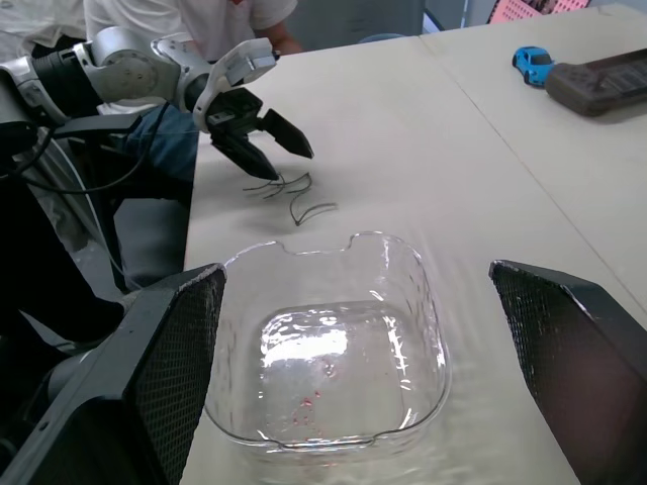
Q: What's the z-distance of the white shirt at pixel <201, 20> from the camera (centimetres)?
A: Looking through the camera, the white shirt at pixel <201, 20> is about 88.3 cm away.
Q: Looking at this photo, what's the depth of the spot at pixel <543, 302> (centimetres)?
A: The estimated depth of the spot at pixel <543, 302> from the camera is 7.9 cm.
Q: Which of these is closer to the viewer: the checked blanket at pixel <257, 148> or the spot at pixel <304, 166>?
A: I can't answer that: there isn't a checked blanket in the photo.
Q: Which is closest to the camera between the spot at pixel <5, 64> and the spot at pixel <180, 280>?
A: Comparing the spot at pixel <5, 64> and the spot at pixel <180, 280>, the smaller distance from the camera belongs to the spot at pixel <180, 280>.
